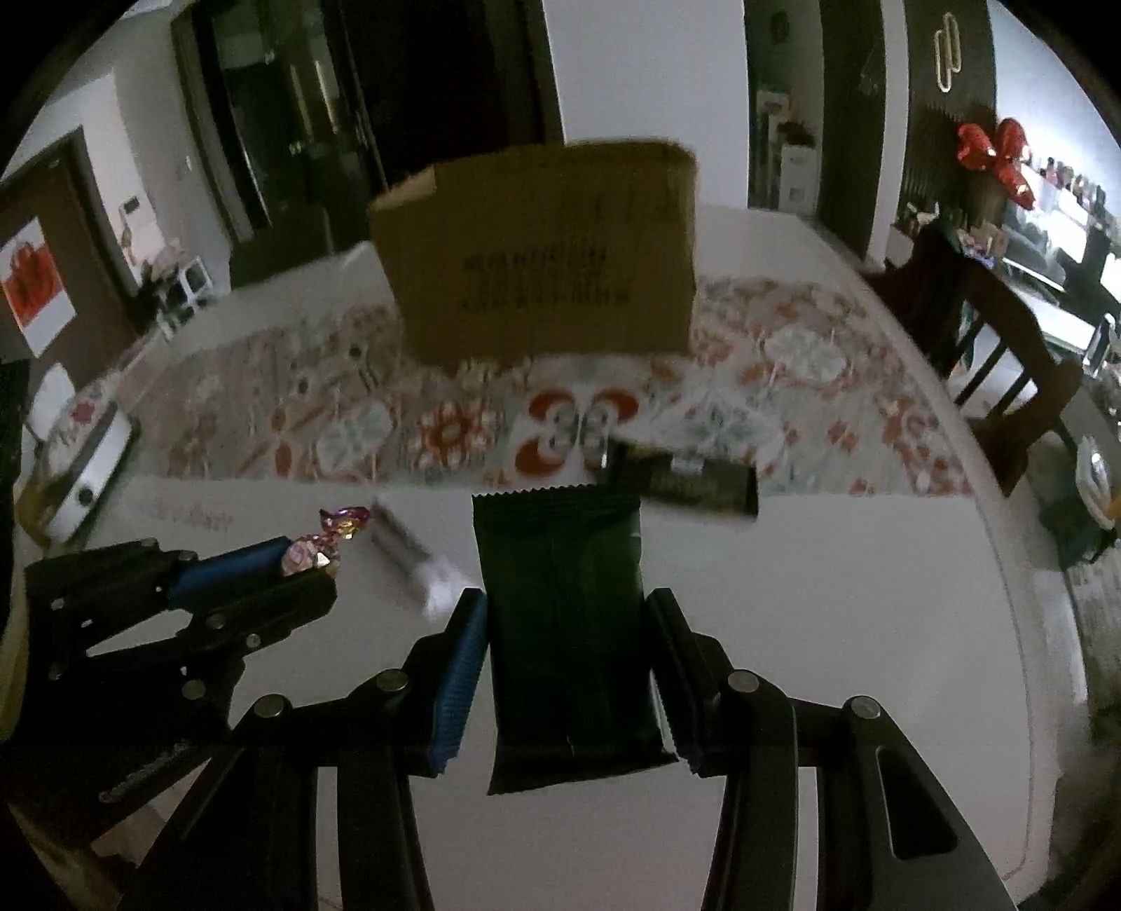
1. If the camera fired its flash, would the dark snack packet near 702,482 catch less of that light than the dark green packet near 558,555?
Yes
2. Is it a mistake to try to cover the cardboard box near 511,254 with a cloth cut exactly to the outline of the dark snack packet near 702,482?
Yes
